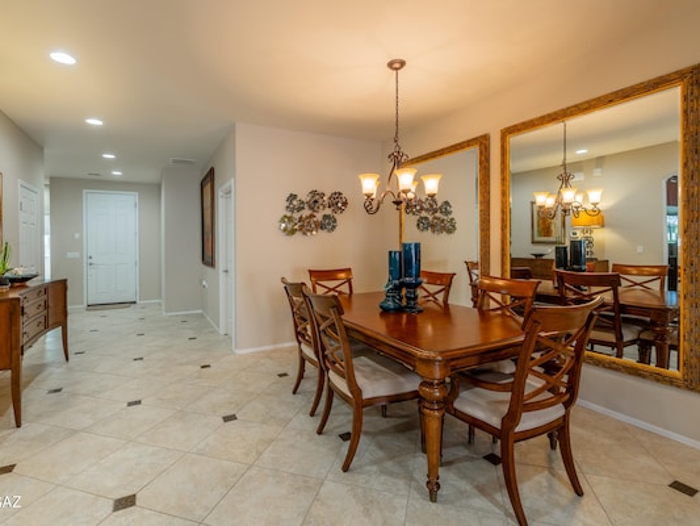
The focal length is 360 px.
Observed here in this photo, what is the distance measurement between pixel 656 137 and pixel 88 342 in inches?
235

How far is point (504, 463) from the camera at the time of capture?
162 cm

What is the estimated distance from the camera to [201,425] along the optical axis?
245cm

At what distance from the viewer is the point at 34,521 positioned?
155 cm

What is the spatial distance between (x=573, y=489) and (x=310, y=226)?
340 centimetres

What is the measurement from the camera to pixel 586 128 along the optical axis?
282 centimetres

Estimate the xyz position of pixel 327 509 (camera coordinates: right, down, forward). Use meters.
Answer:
(-0.11, 1.14, 1.68)

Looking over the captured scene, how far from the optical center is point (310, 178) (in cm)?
443

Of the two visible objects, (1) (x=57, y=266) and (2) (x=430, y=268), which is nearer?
(2) (x=430, y=268)

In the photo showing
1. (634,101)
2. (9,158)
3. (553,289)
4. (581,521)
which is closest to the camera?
(581,521)

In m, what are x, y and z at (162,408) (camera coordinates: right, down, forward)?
(-1.43, 1.10, 2.69)

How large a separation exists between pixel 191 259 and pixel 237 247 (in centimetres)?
304

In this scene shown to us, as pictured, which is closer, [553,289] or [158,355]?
[553,289]

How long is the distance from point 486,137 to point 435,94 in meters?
0.63

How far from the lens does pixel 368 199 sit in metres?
3.04

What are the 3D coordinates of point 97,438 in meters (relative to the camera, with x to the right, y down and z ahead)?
(-1.61, 1.12, 2.25)

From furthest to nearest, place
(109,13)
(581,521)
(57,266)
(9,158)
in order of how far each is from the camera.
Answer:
1. (57,266)
2. (9,158)
3. (109,13)
4. (581,521)

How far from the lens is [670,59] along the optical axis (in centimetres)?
235

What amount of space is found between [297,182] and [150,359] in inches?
101

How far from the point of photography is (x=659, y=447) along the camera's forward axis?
2257 mm

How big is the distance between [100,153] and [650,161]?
6301 millimetres

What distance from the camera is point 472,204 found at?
3668mm
